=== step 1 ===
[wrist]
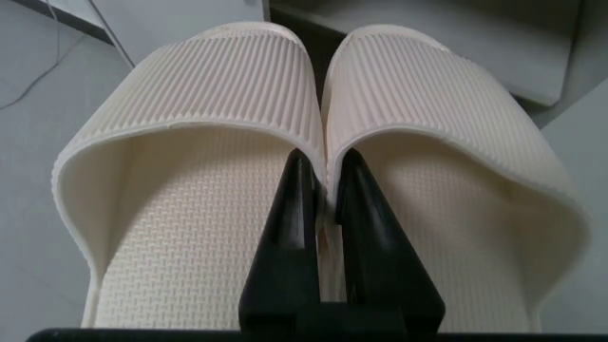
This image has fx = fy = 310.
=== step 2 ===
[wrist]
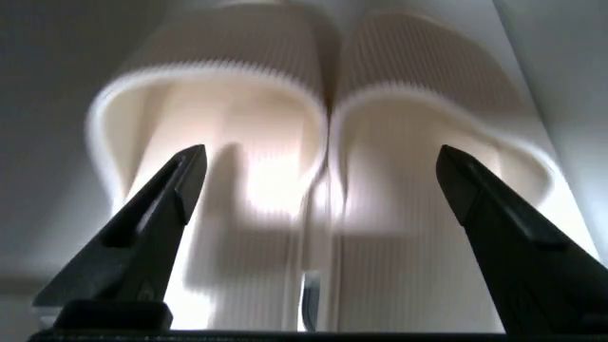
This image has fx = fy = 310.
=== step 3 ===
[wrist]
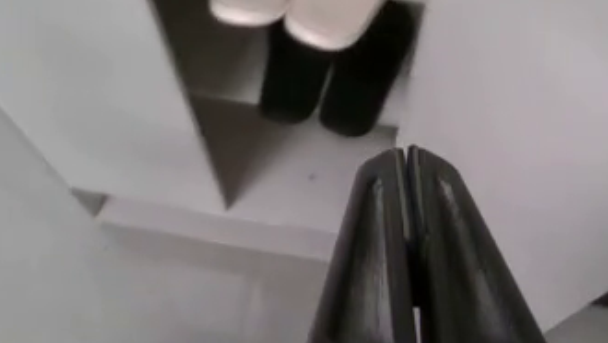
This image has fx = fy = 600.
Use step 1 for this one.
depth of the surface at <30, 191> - 89 centimetres.
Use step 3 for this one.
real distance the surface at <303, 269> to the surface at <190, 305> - 19 centimetres.
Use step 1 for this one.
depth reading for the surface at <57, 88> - 107 centimetres.
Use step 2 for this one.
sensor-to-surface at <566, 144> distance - 23 centimetres.
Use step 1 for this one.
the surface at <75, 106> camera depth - 103 centimetres.
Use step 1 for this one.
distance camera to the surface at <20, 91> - 107 centimetres.
